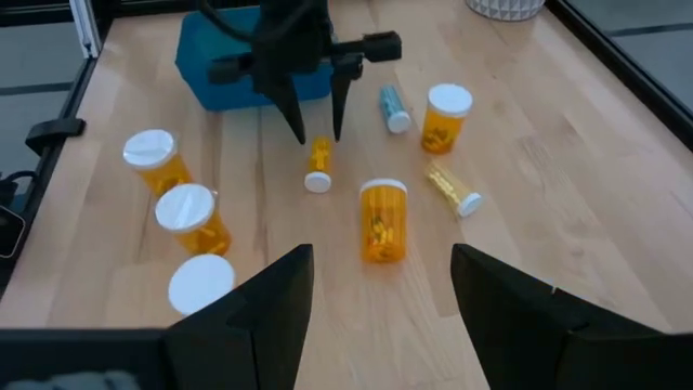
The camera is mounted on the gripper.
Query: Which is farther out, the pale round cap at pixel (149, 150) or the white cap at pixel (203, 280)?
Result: My answer is the pale round cap.
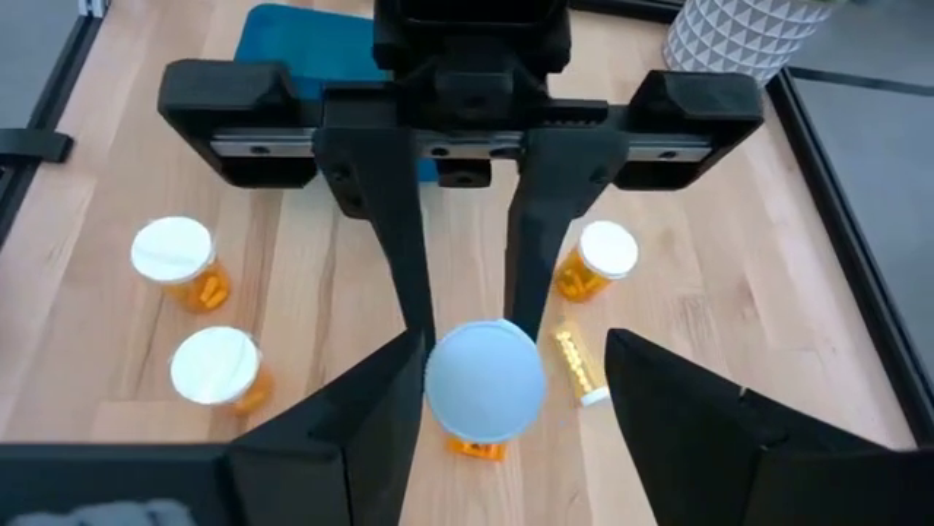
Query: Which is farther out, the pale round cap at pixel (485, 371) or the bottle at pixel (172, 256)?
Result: My answer is the bottle.
